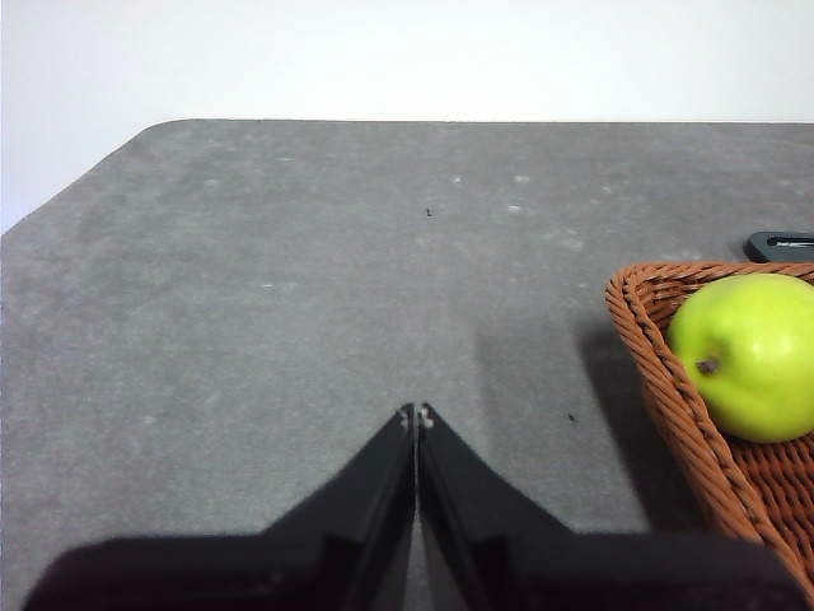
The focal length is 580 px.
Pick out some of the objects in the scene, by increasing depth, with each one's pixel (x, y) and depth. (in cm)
1. brown wicker basket: [754, 491]; 18.5 cm
2. green apple: [745, 343]; 23.0 cm
3. black plastic object: [761, 246]; 44.3 cm

